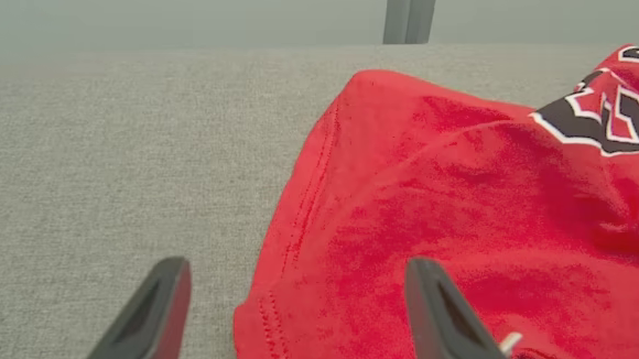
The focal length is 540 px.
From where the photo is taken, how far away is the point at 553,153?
0.22 metres

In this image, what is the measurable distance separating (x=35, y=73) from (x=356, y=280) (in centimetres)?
29.4

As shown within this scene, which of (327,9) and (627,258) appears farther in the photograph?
(327,9)

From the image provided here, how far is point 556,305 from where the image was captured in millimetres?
195

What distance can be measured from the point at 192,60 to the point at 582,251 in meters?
0.29

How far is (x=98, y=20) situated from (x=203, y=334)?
605 millimetres

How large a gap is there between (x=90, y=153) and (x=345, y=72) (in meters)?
0.18

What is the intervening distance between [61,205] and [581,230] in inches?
8.96

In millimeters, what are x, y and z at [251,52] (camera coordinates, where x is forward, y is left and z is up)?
(409, 50, 92)

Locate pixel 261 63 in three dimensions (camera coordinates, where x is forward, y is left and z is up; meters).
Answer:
(0.391, 0.041, 0.080)

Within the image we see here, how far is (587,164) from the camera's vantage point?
0.716 feet

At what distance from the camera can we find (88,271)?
0.22 meters

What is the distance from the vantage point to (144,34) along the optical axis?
70.8 centimetres

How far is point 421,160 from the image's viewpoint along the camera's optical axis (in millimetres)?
219

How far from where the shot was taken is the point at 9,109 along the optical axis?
326mm

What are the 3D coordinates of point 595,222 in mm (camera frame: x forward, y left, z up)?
(216, -107, -18)

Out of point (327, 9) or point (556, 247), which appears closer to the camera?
point (556, 247)

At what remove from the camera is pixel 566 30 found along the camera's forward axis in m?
0.80

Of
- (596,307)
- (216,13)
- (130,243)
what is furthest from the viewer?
(216,13)

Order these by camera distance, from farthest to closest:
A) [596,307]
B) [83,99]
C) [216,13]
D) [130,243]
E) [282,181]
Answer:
1. [216,13]
2. [83,99]
3. [282,181]
4. [130,243]
5. [596,307]

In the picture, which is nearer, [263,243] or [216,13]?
[263,243]

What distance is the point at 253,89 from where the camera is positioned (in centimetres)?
35.4

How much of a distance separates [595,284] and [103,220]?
0.670ft
